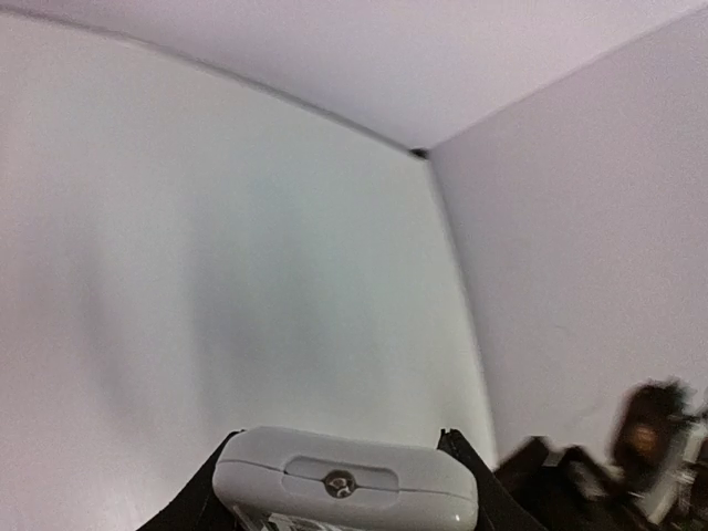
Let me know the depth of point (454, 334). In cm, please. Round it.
64
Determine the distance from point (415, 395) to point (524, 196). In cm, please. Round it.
44
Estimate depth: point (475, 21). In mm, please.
489
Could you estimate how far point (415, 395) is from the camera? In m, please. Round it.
0.51
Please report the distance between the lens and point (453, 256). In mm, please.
733
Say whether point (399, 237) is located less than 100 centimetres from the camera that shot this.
yes
